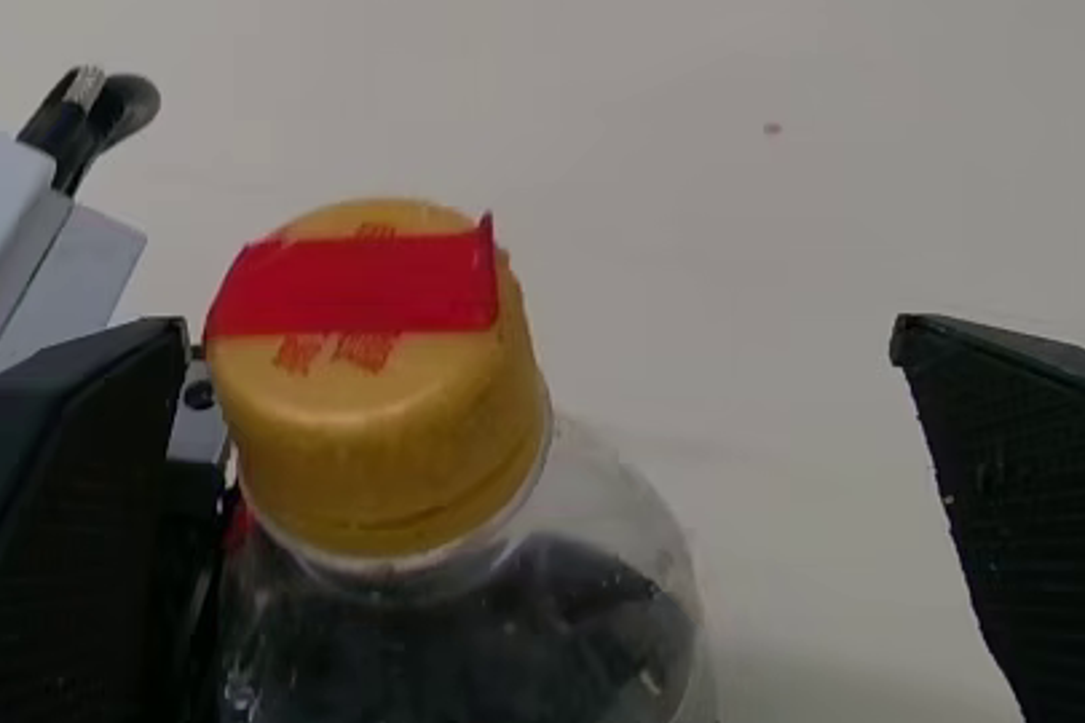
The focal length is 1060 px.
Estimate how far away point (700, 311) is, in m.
0.305
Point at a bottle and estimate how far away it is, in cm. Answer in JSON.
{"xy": [467, 657], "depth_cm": 10.8}
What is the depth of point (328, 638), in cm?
11.0
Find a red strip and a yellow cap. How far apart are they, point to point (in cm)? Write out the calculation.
Red strip: pixel (368, 282), depth ≈ 9.3 cm
Yellow cap: pixel (384, 443), depth ≈ 8.3 cm
Gap across the image ≈ 1.2 cm
Depth gap = 9.3 − 8.3 = 1.0 cm
Distance = √(gap across the image² + depth gap²) = √(1.2² + 1.0²) = 1.6 cm
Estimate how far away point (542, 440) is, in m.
0.099
